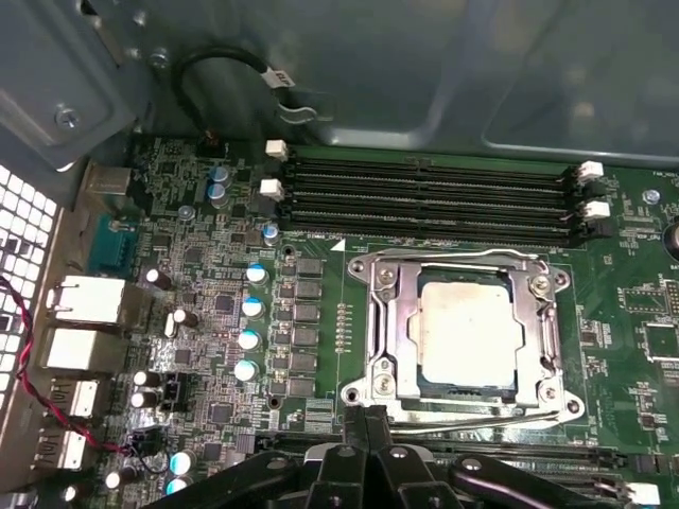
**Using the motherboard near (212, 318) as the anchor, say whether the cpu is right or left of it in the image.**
right

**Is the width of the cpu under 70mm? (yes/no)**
yes

